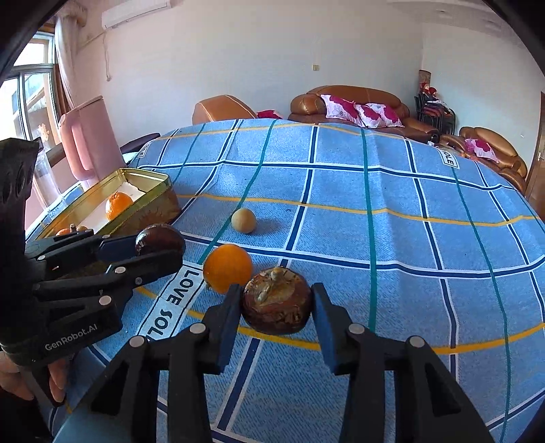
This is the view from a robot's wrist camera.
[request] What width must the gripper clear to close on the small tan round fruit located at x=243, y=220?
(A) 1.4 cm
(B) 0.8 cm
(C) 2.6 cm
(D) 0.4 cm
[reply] (C)
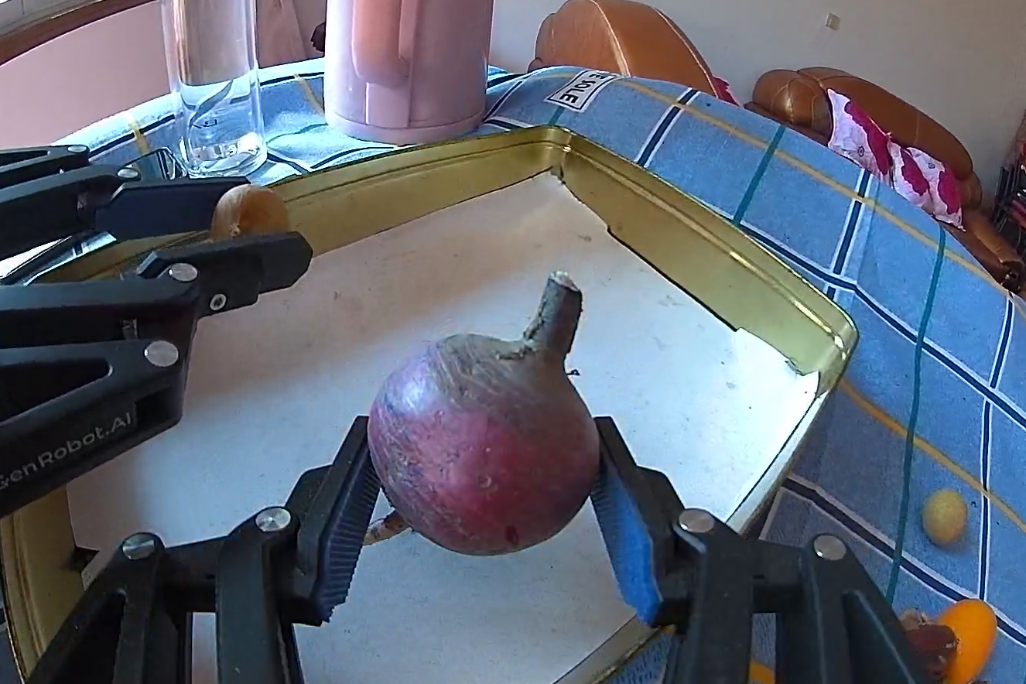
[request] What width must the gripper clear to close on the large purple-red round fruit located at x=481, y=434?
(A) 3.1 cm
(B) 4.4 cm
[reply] (B)
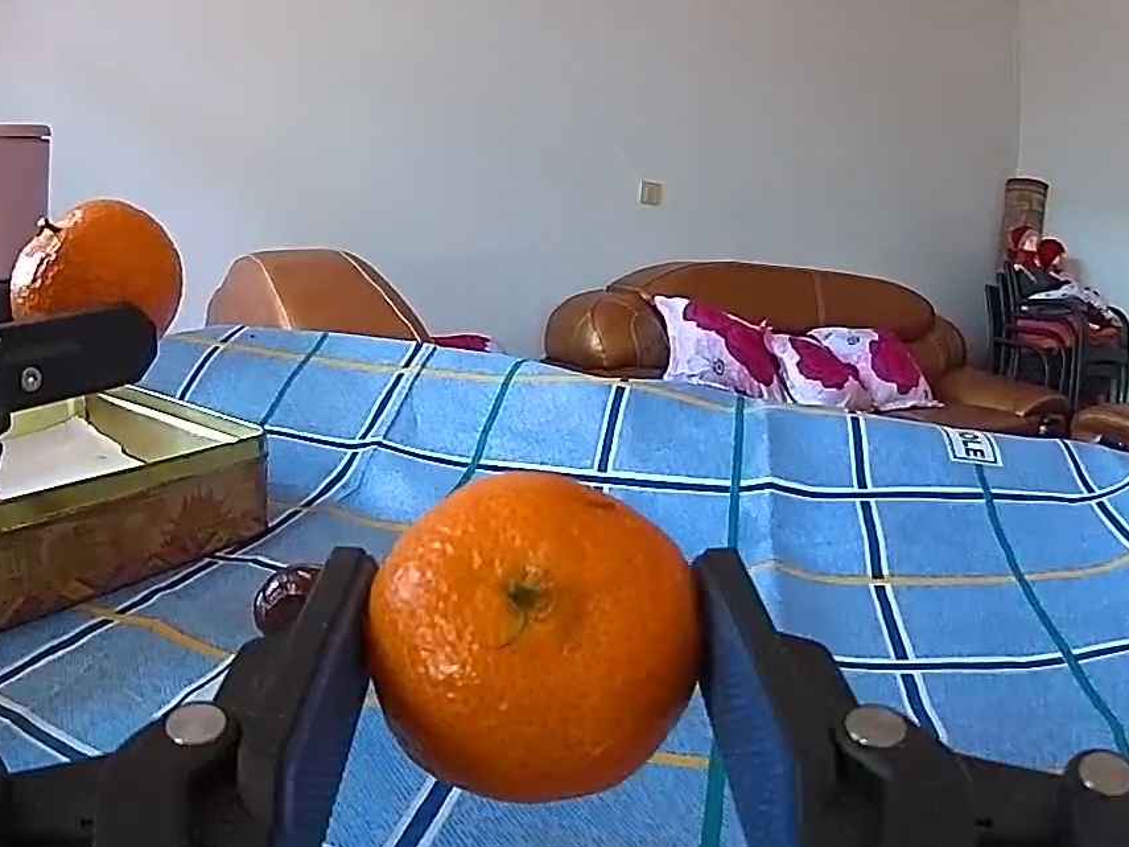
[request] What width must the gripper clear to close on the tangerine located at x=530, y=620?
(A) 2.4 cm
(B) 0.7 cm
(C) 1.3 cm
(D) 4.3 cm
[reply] (D)
